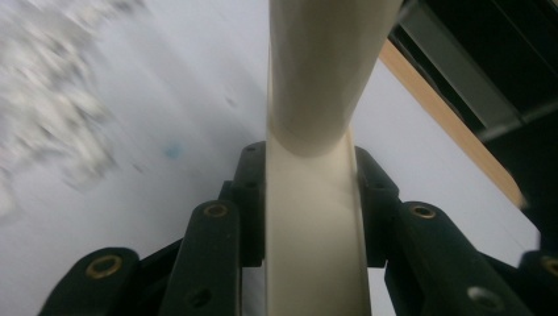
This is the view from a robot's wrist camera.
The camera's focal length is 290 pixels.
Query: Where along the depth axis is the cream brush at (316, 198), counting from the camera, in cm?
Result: 8.4 cm
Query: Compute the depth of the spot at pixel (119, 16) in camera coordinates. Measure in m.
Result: 0.202 m
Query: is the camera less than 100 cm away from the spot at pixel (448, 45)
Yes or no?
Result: no
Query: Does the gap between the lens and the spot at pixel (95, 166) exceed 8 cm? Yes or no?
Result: yes
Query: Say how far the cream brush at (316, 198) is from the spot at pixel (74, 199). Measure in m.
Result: 0.131 m
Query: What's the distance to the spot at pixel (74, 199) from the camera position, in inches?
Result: 5.7 in
